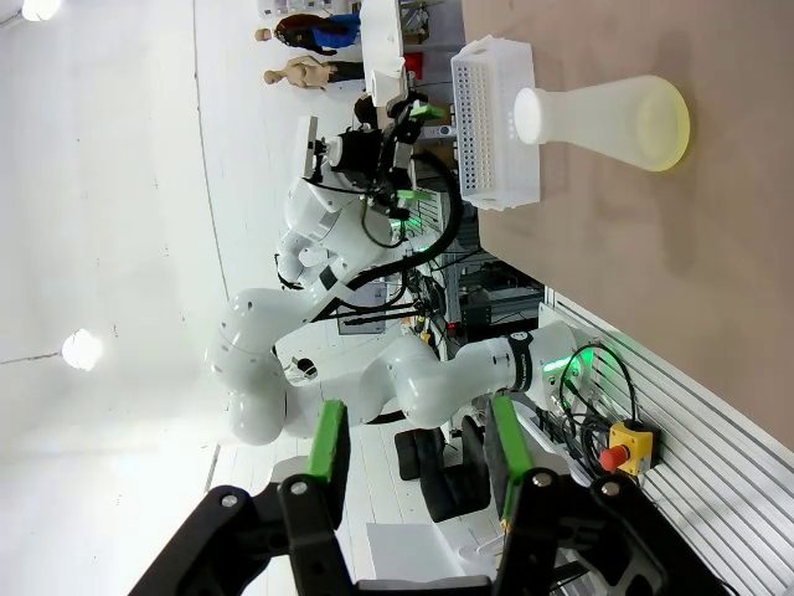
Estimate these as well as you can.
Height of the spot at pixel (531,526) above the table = 0.329 m
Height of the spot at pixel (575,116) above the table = 0.135 m
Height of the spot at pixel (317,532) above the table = 0.374 m
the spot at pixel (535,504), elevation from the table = 0.326 m
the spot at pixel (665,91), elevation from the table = 0.015 m
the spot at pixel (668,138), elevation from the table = 0.020 m
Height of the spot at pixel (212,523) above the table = 0.398 m
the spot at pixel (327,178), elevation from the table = 0.341 m
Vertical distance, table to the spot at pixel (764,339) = 0.000 m
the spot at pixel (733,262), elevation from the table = 0.000 m
